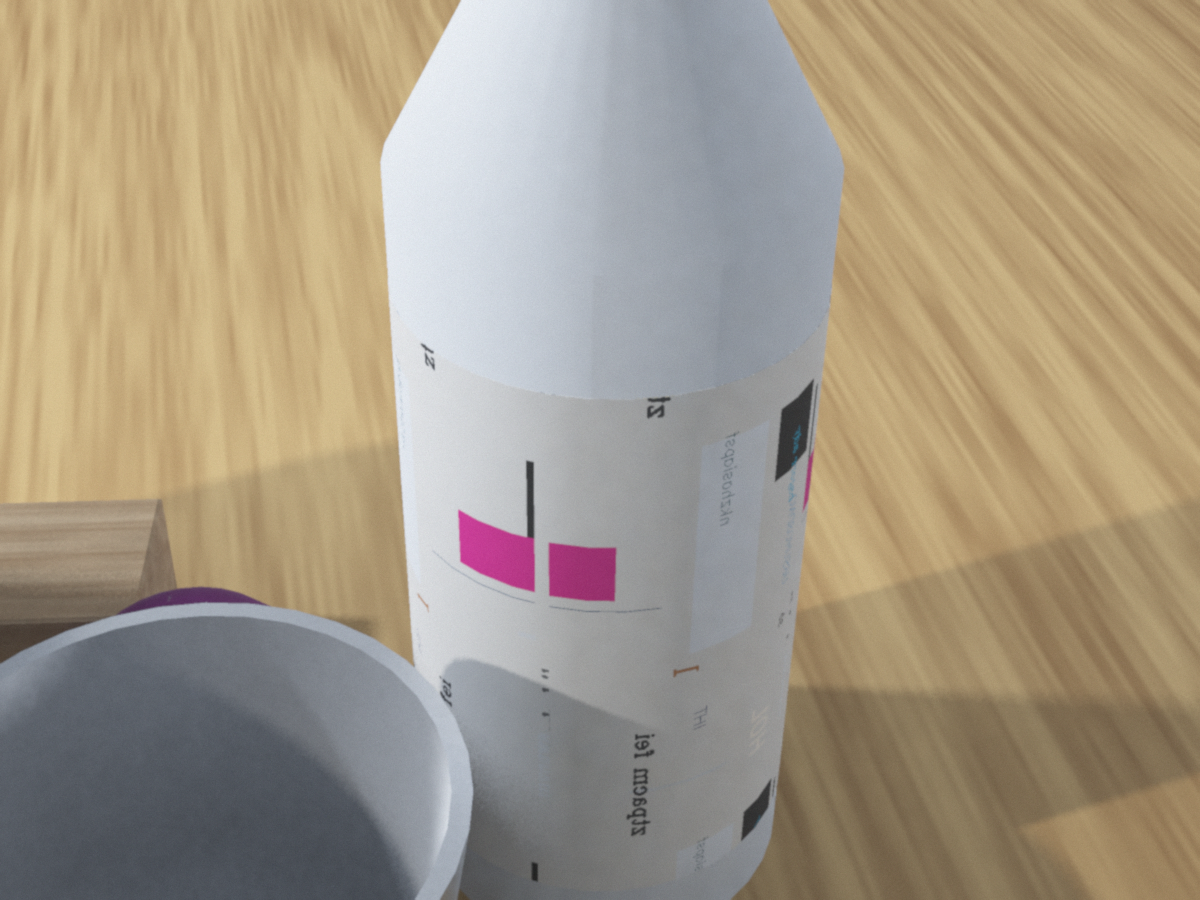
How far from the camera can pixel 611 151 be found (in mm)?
236

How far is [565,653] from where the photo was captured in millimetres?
281

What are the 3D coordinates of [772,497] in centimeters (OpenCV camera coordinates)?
(2.7, 0.7, 27.6)

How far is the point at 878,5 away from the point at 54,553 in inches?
16.96

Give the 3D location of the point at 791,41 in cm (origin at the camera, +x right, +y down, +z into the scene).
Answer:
(7.1, -15.1, 64.9)

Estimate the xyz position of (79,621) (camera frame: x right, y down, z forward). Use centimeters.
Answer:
(-10.2, 3.4, 34.4)

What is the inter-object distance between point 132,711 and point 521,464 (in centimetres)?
7.4

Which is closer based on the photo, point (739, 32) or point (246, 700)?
point (739, 32)

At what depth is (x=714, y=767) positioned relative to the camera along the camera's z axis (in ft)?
0.999

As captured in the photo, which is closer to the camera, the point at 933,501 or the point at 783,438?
the point at 783,438

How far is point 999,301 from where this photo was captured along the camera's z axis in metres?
0.506

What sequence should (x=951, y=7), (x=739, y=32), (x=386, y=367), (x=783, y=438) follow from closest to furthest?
(x=739, y=32) → (x=783, y=438) → (x=386, y=367) → (x=951, y=7)

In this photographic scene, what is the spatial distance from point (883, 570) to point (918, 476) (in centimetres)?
3.8

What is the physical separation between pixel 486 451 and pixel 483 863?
0.316ft

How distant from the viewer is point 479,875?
0.325 m

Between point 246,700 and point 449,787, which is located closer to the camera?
point 449,787

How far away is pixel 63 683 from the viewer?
0.875 feet

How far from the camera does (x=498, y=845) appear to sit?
31.6 centimetres

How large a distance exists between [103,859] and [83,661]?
3.7cm

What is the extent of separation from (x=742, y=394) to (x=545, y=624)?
0.051 m

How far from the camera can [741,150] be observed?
0.241 metres

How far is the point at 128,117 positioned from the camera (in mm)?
591

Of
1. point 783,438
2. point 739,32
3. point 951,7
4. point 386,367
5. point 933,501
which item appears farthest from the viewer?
point 951,7
